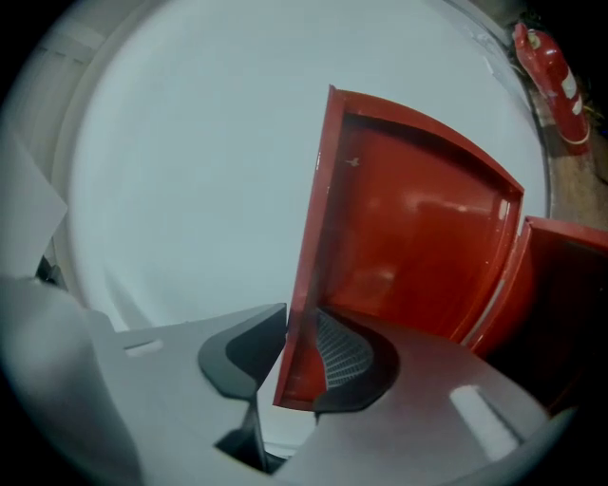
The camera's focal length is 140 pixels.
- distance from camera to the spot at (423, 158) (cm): 9.0
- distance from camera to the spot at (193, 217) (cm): 11.7
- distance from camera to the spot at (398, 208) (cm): 10.1
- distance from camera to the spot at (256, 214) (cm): 10.8
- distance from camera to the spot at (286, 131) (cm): 9.3
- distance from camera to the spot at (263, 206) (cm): 10.6
